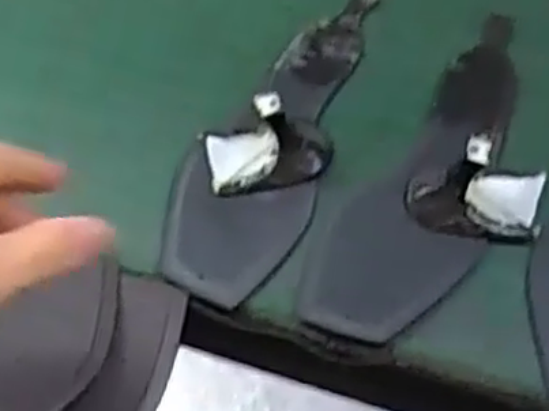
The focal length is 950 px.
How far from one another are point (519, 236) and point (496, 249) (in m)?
0.01

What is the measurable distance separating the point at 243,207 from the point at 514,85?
182 mm

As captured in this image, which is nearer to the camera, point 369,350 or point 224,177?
point 369,350

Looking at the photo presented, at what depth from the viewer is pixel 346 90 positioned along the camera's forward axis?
580 mm

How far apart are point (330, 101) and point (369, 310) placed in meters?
0.14

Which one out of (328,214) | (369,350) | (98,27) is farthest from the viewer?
(98,27)

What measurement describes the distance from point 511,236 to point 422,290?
56mm

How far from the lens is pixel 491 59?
591 mm

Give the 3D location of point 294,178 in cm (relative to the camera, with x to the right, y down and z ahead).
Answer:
(1.1, -1.5, 53.8)

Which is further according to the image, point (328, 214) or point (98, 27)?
point (98, 27)

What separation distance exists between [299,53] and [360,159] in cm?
9.0

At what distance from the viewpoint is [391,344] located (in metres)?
0.48

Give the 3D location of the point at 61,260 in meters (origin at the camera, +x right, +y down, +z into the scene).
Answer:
(-0.078, 0.020, 0.344)

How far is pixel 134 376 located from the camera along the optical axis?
1.484 feet

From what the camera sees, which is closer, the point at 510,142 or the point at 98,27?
the point at 510,142

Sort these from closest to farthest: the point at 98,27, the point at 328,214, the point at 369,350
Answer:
1. the point at 369,350
2. the point at 328,214
3. the point at 98,27

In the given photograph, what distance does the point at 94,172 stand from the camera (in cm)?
54.9

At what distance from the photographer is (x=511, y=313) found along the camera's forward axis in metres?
0.49

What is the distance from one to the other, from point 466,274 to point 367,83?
0.14 meters

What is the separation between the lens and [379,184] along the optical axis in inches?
21.17

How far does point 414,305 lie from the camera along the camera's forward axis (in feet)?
1.63

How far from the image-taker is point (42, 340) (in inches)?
17.81

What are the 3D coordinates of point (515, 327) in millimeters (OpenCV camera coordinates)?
(122, 62, 486)
